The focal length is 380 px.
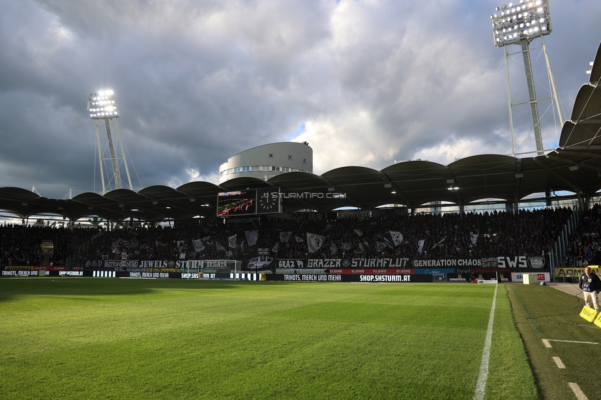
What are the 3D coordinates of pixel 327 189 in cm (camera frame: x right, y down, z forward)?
(326, -122, 4554)

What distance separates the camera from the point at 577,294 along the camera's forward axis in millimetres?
19628

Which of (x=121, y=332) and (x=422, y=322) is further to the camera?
(x=422, y=322)

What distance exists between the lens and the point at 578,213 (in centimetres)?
4057

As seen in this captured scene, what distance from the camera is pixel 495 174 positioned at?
3801 centimetres

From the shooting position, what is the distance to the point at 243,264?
163 ft

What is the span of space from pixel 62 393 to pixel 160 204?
5287 centimetres

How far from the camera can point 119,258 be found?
57559 mm

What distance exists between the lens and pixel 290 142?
6192 cm

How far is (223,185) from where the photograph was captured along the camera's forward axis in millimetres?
45959

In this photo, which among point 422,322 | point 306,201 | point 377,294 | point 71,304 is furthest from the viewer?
point 306,201

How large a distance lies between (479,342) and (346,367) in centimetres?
350

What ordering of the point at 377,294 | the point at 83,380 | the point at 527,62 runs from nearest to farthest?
the point at 83,380 < the point at 377,294 < the point at 527,62

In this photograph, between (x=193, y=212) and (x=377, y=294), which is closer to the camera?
(x=377, y=294)

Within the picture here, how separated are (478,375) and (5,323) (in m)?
10.1

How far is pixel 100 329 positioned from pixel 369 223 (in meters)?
43.4

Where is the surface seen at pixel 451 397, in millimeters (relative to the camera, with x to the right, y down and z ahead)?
(1767, 2307, 4442)

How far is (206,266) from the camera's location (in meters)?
50.3

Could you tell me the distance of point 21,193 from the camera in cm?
4881

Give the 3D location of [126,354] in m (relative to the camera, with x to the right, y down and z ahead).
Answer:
(-2.82, 2.51, 6.22)

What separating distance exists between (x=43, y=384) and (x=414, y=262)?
4046cm

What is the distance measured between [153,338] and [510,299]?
16.1 metres

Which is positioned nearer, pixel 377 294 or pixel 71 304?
pixel 71 304
